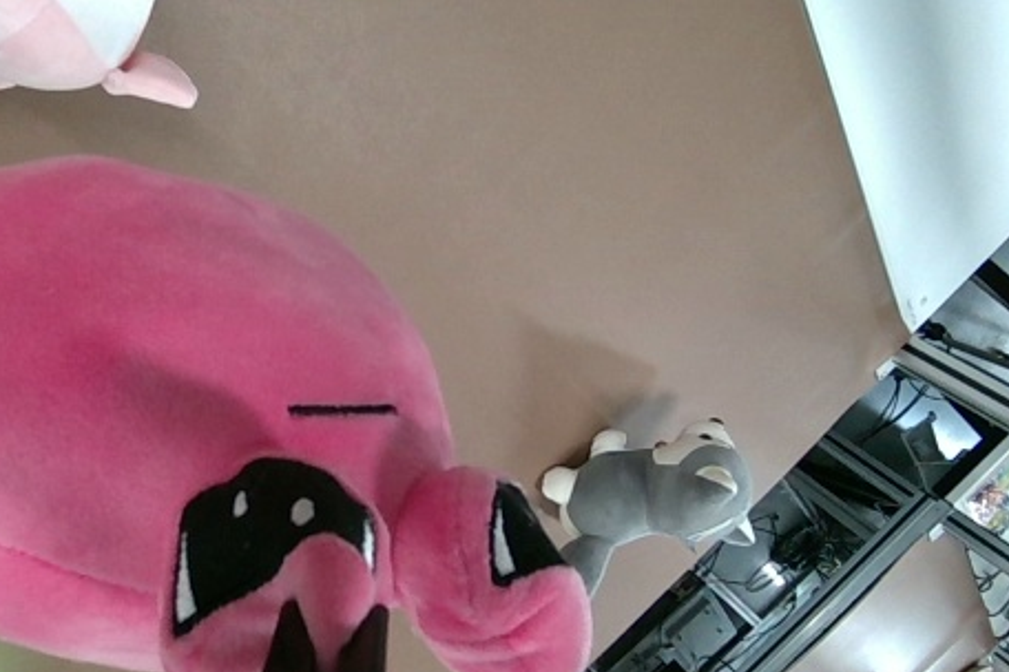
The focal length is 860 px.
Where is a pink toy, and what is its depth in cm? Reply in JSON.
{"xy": [100, 405], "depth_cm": 19.9}
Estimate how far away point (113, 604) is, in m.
0.190
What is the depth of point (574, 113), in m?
0.692
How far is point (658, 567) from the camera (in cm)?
116.5
